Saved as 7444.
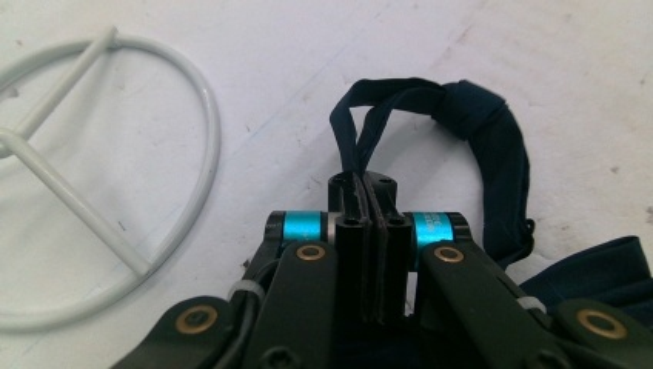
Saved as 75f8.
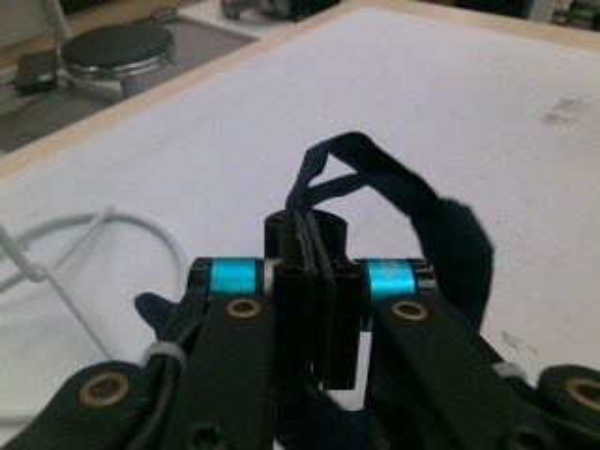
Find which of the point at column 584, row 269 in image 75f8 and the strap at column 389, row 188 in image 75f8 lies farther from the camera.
point at column 584, row 269 in image 75f8
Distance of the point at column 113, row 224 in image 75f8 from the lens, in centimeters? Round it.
26
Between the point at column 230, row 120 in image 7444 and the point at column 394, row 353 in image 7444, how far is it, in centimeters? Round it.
11
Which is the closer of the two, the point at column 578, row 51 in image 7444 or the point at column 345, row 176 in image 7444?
point at column 345, row 176 in image 7444
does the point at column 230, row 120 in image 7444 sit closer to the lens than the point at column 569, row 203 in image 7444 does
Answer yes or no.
no
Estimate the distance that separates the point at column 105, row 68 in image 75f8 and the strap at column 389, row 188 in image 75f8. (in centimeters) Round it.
113
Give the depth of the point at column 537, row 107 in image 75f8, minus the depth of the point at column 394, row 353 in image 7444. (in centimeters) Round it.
27
